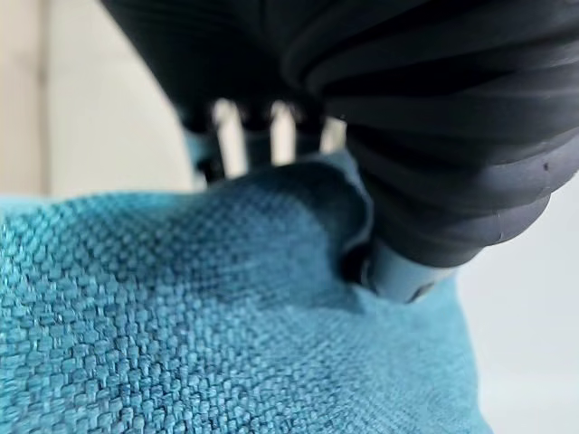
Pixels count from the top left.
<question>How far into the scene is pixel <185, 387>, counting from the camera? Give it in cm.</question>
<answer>approx. 6.6 cm</answer>
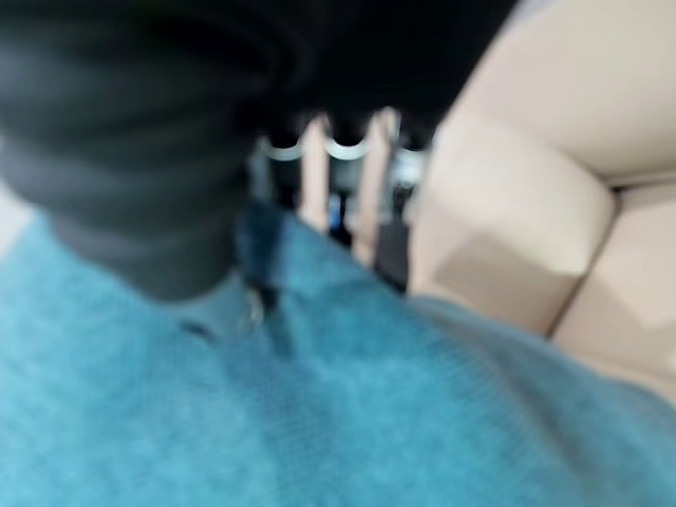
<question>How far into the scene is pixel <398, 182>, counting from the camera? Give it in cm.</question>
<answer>approx. 10.6 cm</answer>
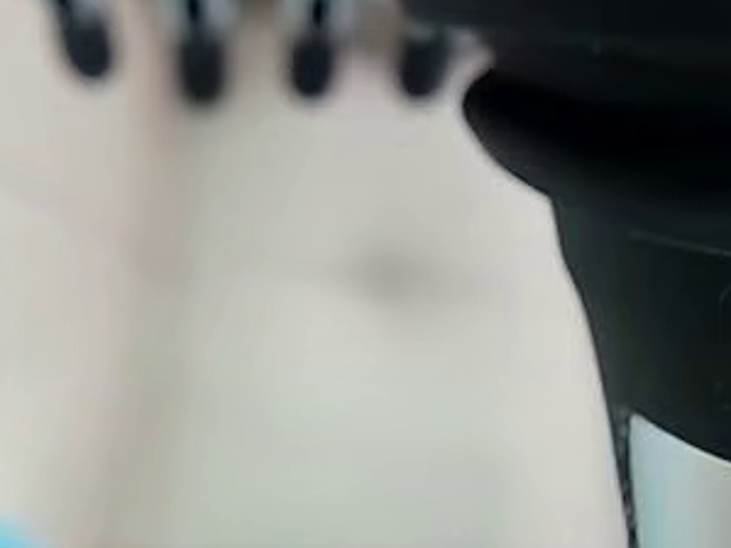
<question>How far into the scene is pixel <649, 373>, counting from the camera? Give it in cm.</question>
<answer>approx. 10.1 cm</answer>
